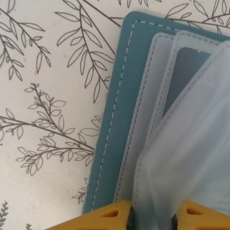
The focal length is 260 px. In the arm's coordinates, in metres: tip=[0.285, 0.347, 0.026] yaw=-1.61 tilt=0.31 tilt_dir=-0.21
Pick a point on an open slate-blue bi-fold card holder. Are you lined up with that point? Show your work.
Open slate-blue bi-fold card holder: at (117, 107)
Spot straight below the gripper: (152, 212)
Error right in the image ≈ -0.012 m
Error up in the image ≈ 0.039 m
Image right, in the arm's axes = (cos(yaw), sin(yaw)) = (cos(-1.61), sin(-1.61)) = (-0.039, -0.999)
Image up, in the arm's axes = (-sin(yaw), cos(yaw)) = (0.999, -0.039)
Move = error right × image right + error up × image up = -0.012 × (-0.039, -0.999) + 0.039 × (0.999, -0.039) = (0.039, 0.010) m
Goal = tip + move = (0.285, 0.347) + (0.039, 0.010) = (0.324, 0.357) m
Length of the move = √(0.039² + 0.010²) = 0.040 m
Lined up (within 0.02 m)? 0.040 ≥ 0.02, so no
